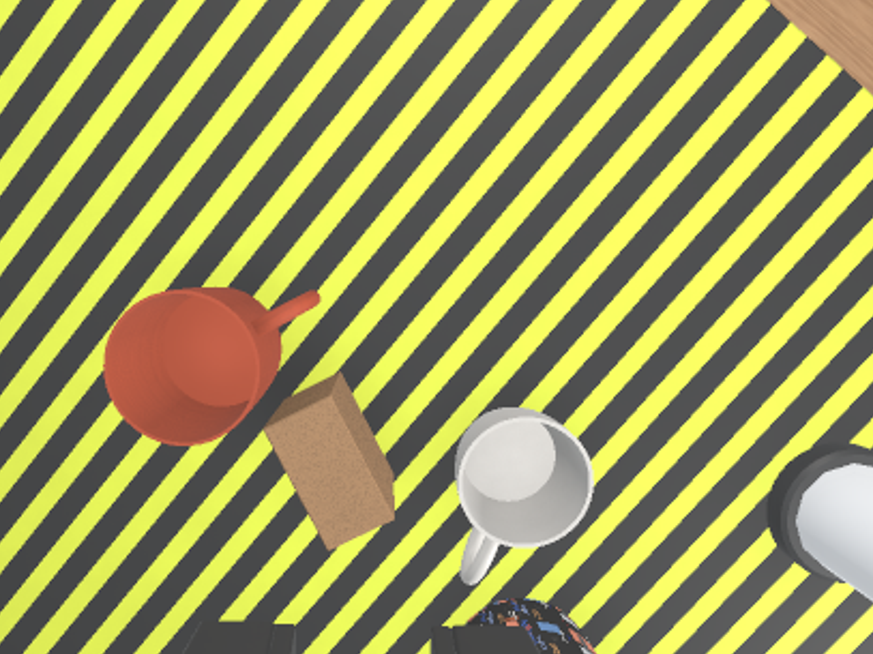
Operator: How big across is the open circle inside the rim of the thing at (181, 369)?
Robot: Around 3 inches.
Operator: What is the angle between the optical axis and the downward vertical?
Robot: Around 6 deg.
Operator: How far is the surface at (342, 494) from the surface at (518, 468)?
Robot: Around 6 inches.
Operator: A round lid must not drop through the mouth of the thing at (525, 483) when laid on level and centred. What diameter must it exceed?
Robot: Around 3 inches.
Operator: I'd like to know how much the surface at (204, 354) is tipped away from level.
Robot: Around 0 deg.
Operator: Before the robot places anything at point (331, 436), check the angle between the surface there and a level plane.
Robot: Around 0 deg.
